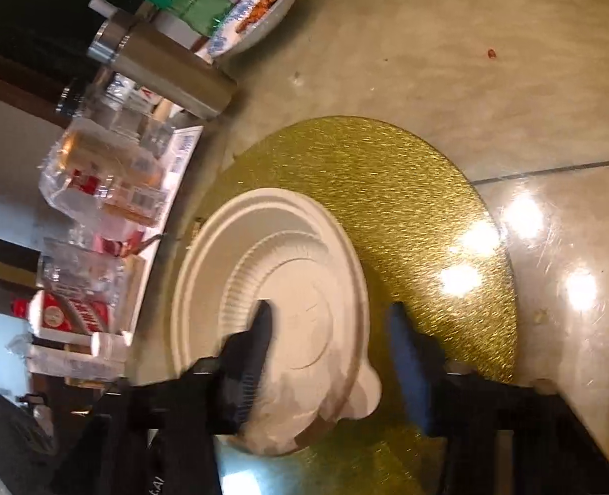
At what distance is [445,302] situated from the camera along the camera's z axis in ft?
0.479

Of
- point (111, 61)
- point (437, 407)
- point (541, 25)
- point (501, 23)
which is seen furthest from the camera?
point (111, 61)

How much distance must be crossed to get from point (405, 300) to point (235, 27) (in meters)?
0.461

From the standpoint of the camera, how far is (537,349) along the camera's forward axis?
0.405 ft

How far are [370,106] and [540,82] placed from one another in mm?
138

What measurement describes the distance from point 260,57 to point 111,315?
0.441m

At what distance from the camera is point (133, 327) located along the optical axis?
0.365 meters

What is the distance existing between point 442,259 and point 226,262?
133mm

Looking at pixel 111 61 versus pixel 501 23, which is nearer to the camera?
pixel 501 23

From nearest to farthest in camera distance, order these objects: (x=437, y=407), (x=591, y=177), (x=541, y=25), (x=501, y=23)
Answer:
(x=437, y=407)
(x=591, y=177)
(x=541, y=25)
(x=501, y=23)

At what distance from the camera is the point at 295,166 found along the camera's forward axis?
9.31 inches

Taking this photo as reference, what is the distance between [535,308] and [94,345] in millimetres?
491

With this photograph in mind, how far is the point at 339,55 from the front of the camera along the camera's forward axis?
26.6 cm

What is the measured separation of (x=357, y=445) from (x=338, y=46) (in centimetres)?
34.8

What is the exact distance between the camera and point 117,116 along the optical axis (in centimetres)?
35.8

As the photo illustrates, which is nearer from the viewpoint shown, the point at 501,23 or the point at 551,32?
the point at 551,32

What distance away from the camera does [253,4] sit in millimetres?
365

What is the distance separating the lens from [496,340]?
125 mm

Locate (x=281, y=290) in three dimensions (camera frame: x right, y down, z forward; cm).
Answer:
(-1.4, 2.7, 18.8)

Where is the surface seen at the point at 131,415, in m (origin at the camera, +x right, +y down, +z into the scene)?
(-0.048, 0.046, 0.066)

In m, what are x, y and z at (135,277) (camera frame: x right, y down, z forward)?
(-0.227, 0.041, 0.368)

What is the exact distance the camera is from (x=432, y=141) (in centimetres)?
18.8

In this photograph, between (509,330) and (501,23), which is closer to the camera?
(509,330)
